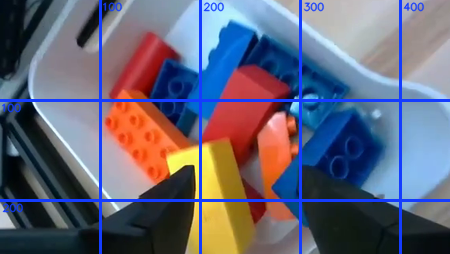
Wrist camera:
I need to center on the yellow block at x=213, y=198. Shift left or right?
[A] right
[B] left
[B] left
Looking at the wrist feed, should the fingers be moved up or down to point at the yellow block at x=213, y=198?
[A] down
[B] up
[A] down
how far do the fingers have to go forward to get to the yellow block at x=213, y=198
2.0 cm
